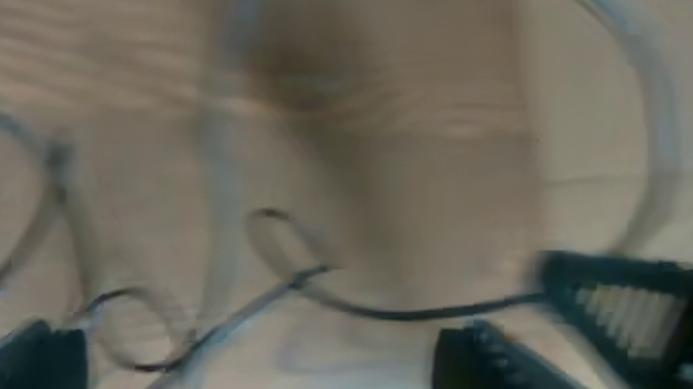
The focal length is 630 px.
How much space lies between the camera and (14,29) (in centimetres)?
38.9

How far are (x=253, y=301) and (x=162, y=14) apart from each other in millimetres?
253

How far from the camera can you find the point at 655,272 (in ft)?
0.869

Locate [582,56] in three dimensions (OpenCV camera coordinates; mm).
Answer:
(343, -205, 958)

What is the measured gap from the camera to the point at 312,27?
629mm

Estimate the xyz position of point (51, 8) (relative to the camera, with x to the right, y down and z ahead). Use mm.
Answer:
(-209, -131, 409)

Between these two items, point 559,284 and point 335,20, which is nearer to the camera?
point 559,284

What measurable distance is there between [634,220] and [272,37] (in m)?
0.607

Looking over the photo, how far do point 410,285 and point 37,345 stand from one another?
659 mm

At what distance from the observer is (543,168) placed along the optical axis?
100.5cm

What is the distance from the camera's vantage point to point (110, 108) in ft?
1.453

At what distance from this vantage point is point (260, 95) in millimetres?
566

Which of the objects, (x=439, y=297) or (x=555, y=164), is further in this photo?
(x=555, y=164)

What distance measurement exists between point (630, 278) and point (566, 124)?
2.484 ft

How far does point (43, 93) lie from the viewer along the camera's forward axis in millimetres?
403

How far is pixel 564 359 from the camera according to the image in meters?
1.006

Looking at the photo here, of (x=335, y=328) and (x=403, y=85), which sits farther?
(x=403, y=85)

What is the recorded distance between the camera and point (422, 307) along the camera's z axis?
29.10 inches

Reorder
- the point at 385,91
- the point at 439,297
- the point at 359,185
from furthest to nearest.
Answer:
the point at 439,297
the point at 385,91
the point at 359,185

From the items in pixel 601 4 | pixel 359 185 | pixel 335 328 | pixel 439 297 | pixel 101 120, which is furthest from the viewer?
pixel 601 4

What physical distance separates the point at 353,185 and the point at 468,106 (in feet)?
0.921

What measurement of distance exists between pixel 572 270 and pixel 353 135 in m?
0.414

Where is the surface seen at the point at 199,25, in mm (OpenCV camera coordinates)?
(-126, -144, 514)
